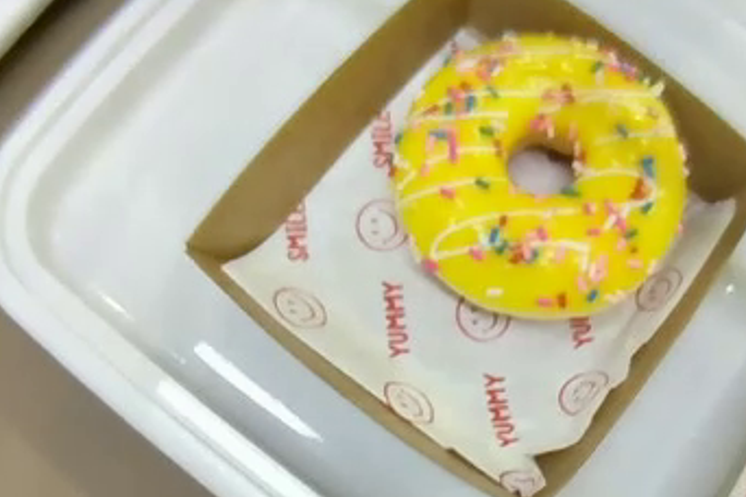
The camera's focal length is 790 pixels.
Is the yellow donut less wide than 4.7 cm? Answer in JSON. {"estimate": false}
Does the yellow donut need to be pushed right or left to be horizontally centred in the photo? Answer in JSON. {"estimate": "left"}
